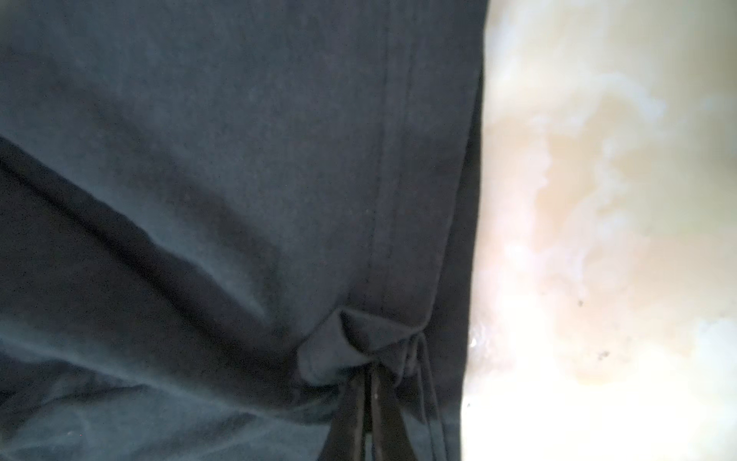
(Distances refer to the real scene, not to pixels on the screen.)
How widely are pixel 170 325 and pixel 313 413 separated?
6.1 centimetres

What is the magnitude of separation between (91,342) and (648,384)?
189mm

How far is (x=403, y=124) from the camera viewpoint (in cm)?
7.7

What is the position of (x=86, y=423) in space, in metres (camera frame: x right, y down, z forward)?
(-0.116, 0.075, 0.107)

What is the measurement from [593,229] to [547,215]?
14 mm

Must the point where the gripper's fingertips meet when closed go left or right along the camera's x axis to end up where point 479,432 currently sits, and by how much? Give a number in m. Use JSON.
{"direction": "right", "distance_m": 0.045}

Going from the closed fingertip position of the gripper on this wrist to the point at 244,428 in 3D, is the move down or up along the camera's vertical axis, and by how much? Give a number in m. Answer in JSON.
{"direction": "down", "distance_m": 0.026}

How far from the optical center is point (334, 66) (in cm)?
7.4

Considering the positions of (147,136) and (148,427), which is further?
(148,427)

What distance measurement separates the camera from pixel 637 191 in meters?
0.077

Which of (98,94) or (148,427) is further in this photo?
(148,427)

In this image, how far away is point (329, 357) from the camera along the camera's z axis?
3.36 inches

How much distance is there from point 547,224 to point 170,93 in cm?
12.4

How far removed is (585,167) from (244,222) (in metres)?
0.108

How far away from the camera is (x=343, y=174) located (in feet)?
0.265

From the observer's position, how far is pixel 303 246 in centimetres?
8.7

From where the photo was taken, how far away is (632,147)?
0.075 metres

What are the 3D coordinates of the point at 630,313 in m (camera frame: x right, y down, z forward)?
(0.087, 0.026, 0.085)

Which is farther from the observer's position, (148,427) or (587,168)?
(148,427)

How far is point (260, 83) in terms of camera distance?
7.6 centimetres

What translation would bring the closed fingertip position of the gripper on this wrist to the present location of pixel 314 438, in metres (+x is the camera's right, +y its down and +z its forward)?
(-0.021, 0.030, 0.012)

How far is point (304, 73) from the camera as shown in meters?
0.075

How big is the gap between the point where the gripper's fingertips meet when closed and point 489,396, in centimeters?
4.8

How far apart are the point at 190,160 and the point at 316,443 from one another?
0.369 feet

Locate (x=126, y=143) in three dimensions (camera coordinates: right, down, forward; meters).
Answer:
(-0.077, -0.026, 0.083)
